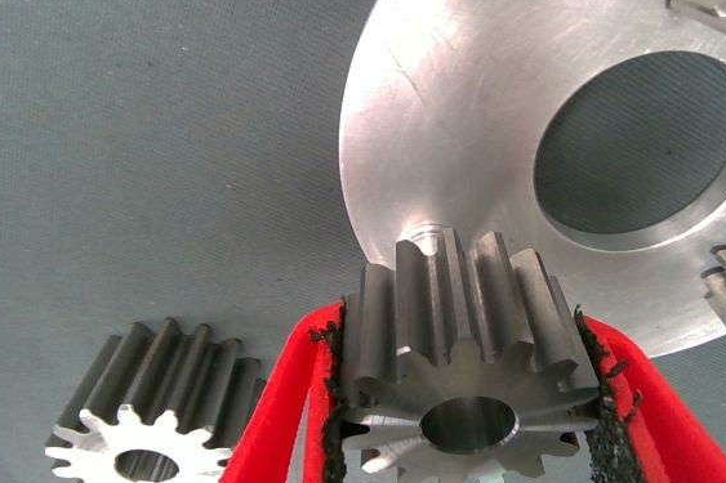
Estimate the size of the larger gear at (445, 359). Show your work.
Physical size ~ 3.9 cm
Edge pixels: (343, 363), (587, 355)
Size in pixels = sqrt((587 - 343)**2 + (363 - 355)**2) = 244 px
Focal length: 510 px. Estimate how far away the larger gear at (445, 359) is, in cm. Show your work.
Depth = focal length * physical size / size in pixels = 510 * 3.9 / 244 = 8.2 cm
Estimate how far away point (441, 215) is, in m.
0.121
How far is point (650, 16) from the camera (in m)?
0.098
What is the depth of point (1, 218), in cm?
12.5
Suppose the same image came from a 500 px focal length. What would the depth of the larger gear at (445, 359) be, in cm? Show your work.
Depth = focal length * physical size / size in pixels = 500 * 3.9 / 244 = 8.0 cm
